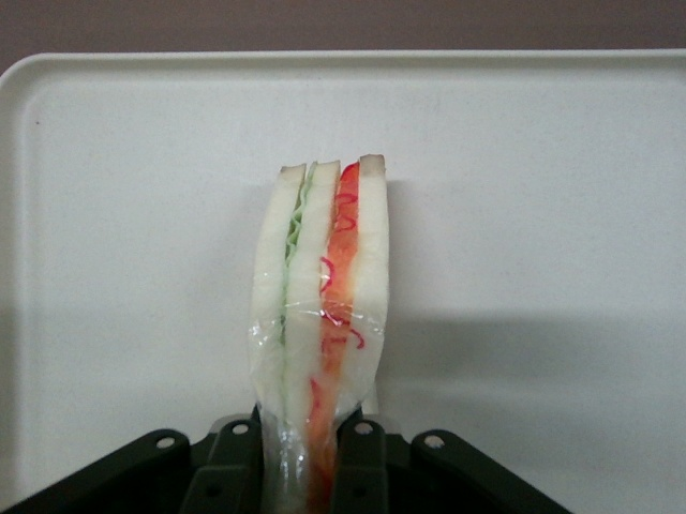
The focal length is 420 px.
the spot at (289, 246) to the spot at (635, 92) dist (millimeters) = 190
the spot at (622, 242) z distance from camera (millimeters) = 207
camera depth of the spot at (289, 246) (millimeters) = 145
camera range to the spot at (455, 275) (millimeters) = 213
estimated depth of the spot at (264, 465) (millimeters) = 117
